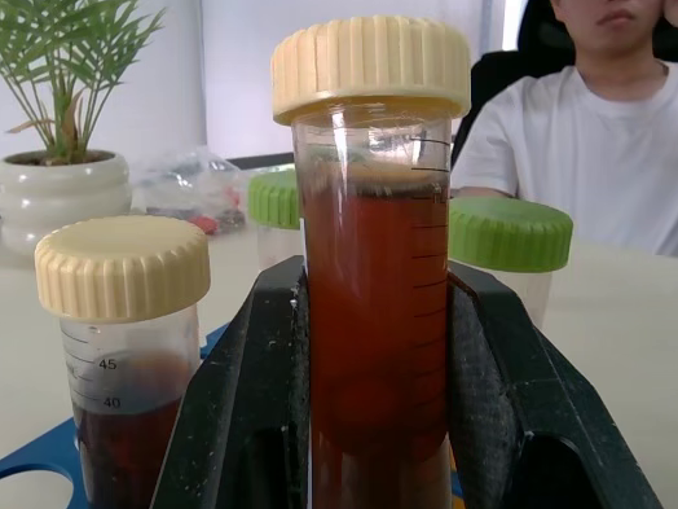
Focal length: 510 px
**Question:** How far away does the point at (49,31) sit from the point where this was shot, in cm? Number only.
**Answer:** 35.3

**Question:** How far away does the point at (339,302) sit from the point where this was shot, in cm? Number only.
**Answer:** 7.9

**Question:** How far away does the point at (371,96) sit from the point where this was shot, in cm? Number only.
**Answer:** 7.0

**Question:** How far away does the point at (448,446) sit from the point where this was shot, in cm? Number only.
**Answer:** 8.6

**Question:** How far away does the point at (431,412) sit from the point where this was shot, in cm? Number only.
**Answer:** 8.2

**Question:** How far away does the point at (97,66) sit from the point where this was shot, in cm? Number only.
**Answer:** 40.0

